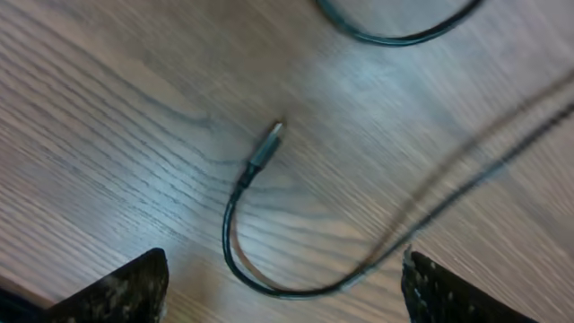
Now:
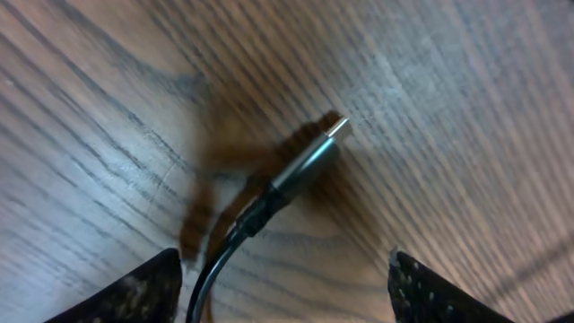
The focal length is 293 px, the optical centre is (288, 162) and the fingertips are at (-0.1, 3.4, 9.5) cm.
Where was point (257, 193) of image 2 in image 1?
[247, 168]
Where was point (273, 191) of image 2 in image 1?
[253, 165]
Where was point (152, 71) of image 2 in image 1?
[185, 117]
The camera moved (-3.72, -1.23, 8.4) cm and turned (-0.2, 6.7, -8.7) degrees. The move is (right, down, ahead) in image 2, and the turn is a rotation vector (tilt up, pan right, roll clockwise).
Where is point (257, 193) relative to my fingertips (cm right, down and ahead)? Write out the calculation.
Match in image 1: (247, 168)
Lens distortion: small
With the camera's turn undone = (247, 168) rotated by (0.2, -6.7, 8.7) degrees = (211, 158)
Disparity in x = 211 - 257 = -46 px
Pixels from centre = 211 - 288 = -77 px
Depth = (focal length * move right - pixels from centre * move ahead) / disparity = (293 * (-3.72) - (-77) * 8.4) / (-46) = (-1089.96 - (-646.8)) / (-46) = -443.16 / (-46) = 9.6 cm
Right of the camera = (x - centre x) * depth / focal length = (257 - 288) * 9.6 / 293 = -1.0 cm
Down from the camera = (y - centre y) * depth / focal length = (193 - 162) * 9.6 / 293 = 1.0 cm
Offset = (right, down, depth) - fingertips = (-1.0, 1.0, 9.6) - (-0.1, 3.4, 9.5) = (-0.9, -2.4, 0.1) cm
Between the fingers? no
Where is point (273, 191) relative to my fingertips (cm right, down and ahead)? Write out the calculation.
Match in image 1: (253, 165)
Lens distortion: small
With the camera's turn undone = (253, 165) rotated by (0.2, -6.7, 8.7) degrees = (218, 156)
Disparity in x = 218 - 273 = -55 px
Pixels from centre = 218 - 288 = -70 px
Depth = (focal length * move right - pixels from centre * move ahead) / disparity = (293 * (-3.72) - (-70) * 8.4) / (-55) = (-1089.96 - (-588)) / (-55) = -501.96 / (-55) = 9.1 cm
Right of the camera = (x - centre x) * depth / focal length = (273 - 288) * 9.1 / 293 = -0.5 cm
Down from the camera = (y - centre y) * depth / focal length = (191 - 162) * 9.1 / 293 = 0.9 cm
Offset = (right, down, depth) - fingertips = (-0.5, 0.9, 9.1) - (-0.1, 3.4, 9.5) = (-0.4, -2.5, -0.4) cm
Between the fingers? no
